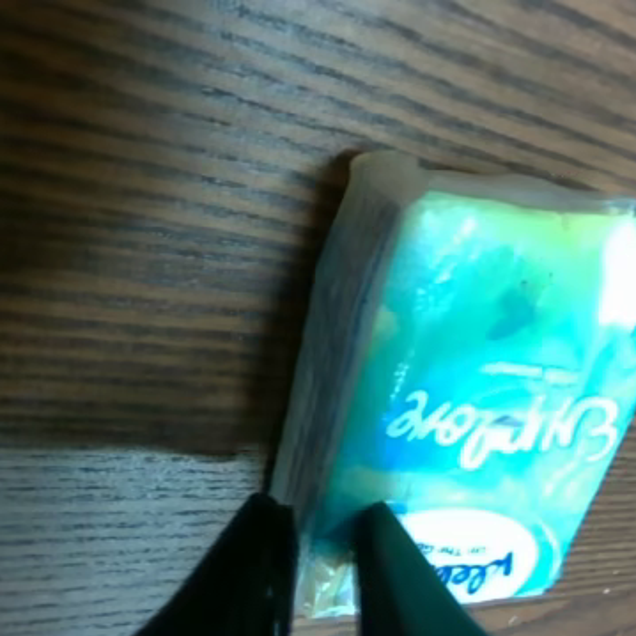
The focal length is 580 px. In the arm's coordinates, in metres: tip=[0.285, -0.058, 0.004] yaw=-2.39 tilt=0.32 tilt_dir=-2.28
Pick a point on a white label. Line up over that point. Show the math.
White label: pixel (475, 542)
Where the gripper would land: (311, 523)
Offset right in the image ≈ 0.026 m
Offset up in the image ≈ -0.004 m
Image right, in the arm's axes = (cos(yaw), sin(yaw)) = (cos(-2.39), sin(-2.39)) = (-0.731, -0.683)
Image up, in the arm's axes = (-sin(yaw), cos(yaw)) = (0.683, -0.731)
Move = offset right × image right + offset up × image up = 0.026 × (-0.731, -0.683) + (-0.004) × (0.683, -0.731) = (-0.022, -0.015) m
Goal = tip + move = (0.285, -0.058) + (-0.022, -0.015) = (0.263, -0.073) m
Length of the move = √((-0.022)² + (-0.015)²) = 0.027 m
Lined up before moving (within 0.02 m)? 0.027 ≥ 0.02, so no
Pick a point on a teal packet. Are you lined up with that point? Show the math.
Teal packet: pixel (502, 282)
Where the gripper would land: (311, 523)
Offset right in the image ≈ 0.025 m
Offset up in the image ≈ 0.042 m
Image right, in the arm's axes = (cos(yaw), sin(yaw)) = (cos(-2.39), sin(-2.39)) = (-0.731, -0.683)
Image up, in the arm's axes = (-sin(yaw), cos(yaw)) = (0.683, -0.731)
Move = offset right × image right + offset up × image up = 0.025 × (-0.731, -0.683) + 0.042 × (0.683, -0.731) = (0.010, -0.048) m
Goal = tip + move = (0.285, -0.058) + (0.010, -0.048) = (0.295, -0.106) m
Length of the move = √(0.010² + (-0.048)²) = 0.049 m
Lined up (within 0.02 m)? 0.049 ≥ 0.02, so no
